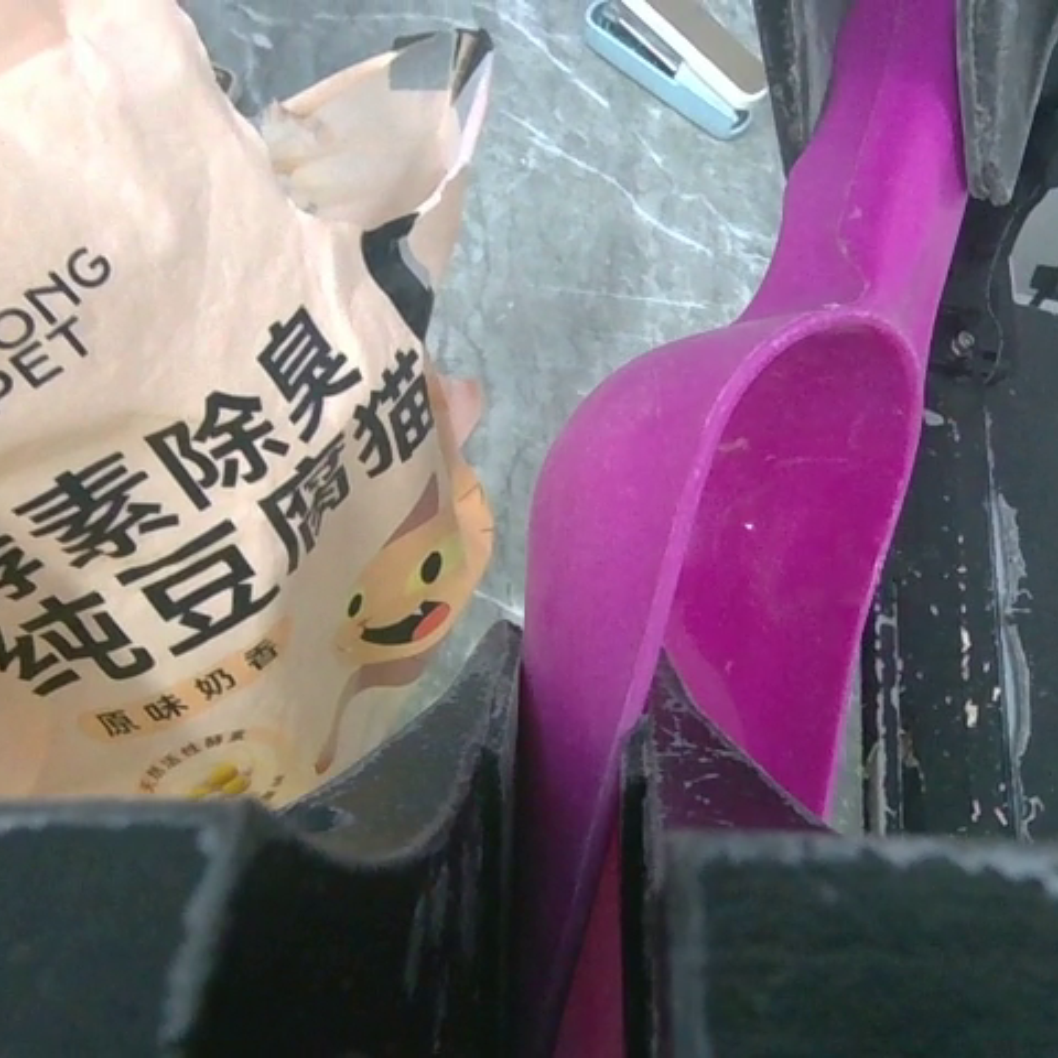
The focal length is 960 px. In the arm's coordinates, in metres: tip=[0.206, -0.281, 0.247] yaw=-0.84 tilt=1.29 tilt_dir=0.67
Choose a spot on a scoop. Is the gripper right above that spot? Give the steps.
Scoop: pixel (646, 508)
Where the gripper would land: (589, 646)
Gap right in the picture ≈ -0.002 m
Gap up in the picture ≈ 0.001 m
Picture right, in the arm's axes = (cos(yaw), sin(yaw)) = (cos(-0.84), sin(-0.84)) = (0.667, -0.745)
Picture up, in the arm's axes = (-sin(yaw), cos(yaw)) = (0.745, 0.667)
Move = gap right * picture right + gap up * picture up = -0.002 * (0.667, -0.745) + 0.001 * (0.745, 0.667) = (-0.001, 0.002) m
New position = tip + move = (0.206, -0.281) + (-0.001, 0.002) = (0.205, -0.279) m
Distance to move = sqrt((-0.001)^2 + 0.002^2) = 0.002 m
Lined up (within 0.02 m)? 0.002 < 0.02, so yes
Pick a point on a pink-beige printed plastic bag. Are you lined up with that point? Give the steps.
Pink-beige printed plastic bag: pixel (95, 527)
Where the gripper would land: (589, 646)
Gap right in the picture ≈ -0.091 m
Gap up in the picture ≈ 0.029 m
Picture right, in the arm's axes = (cos(yaw), sin(yaw)) = (cos(-0.84), sin(-0.84)) = (0.667, -0.745)
Picture up, in the arm's axes = (-sin(yaw), cos(yaw)) = (0.745, 0.667)
Move = gap right * picture right + gap up * picture up = -0.091 * (0.667, -0.745) + 0.029 * (0.745, 0.667) = (-0.039, 0.087) m
New position = tip + move = (0.206, -0.281) + (-0.039, 0.087) = (0.167, -0.194) m
Distance to move = sqrt((-0.039)^2 + 0.087^2) = 0.095 m
Lined up (within 0.02 m)? 0.095 >= 0.02, so no
